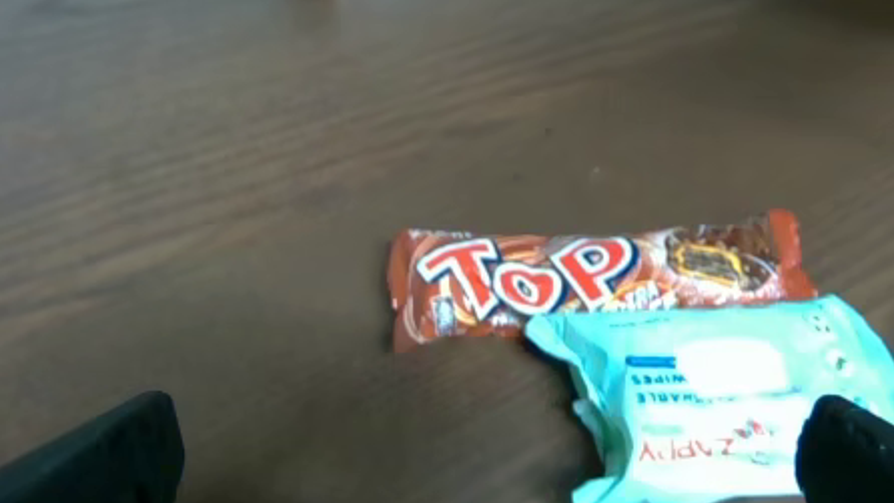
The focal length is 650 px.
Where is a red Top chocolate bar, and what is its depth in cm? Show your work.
Pixel: (470, 281)
Endpoints: (388, 292), (798, 241)
Size in the image = sqrt((798 - 388)^2 + (292 - 241)^2) = 413 px
Real size ≈ 17.2 cm
Depth = focal length * real size / size in the image = 650 * 17.2 / 413 = 27.1 cm
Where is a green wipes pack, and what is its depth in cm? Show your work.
Pixel: (702, 381)
Endpoints: (720, 308), (746, 495)
Size in the image = sqrt((746 - 720)^2 + (495 - 308)^2) = 189 px
Real size ≈ 6.0 cm
Depth = focal length * real size / size in the image = 650 * 6.0 / 189 = 20.6 cm
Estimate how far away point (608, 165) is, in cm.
32.2
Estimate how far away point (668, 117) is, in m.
0.347
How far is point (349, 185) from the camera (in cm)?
31.0
